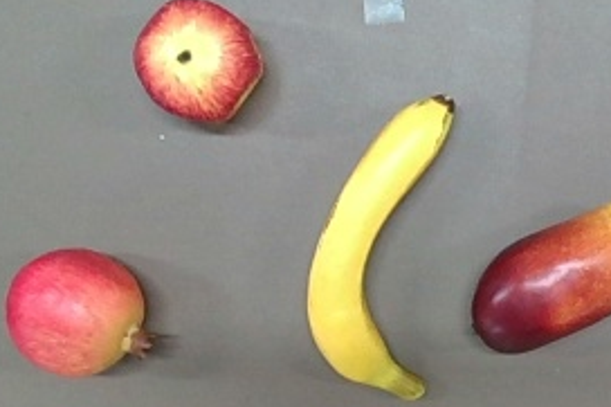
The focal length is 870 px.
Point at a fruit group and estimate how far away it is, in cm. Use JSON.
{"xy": [73, 300], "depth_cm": 49.8}
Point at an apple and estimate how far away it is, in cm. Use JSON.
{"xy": [198, 55], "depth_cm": 47.7}
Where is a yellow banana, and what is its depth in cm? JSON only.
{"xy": [349, 336], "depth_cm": 53.7}
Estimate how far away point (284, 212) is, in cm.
55.5
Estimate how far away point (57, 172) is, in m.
0.551
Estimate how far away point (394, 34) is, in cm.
53.5
